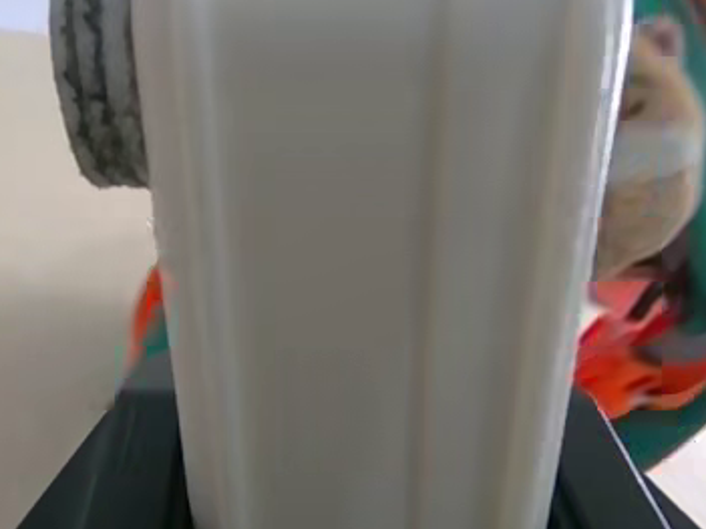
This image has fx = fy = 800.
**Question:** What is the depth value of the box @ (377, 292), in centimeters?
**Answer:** 5.6 centimeters

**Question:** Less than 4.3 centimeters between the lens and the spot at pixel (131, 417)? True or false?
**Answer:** False

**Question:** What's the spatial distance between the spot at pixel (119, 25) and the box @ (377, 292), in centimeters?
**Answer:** 2.8 centimeters

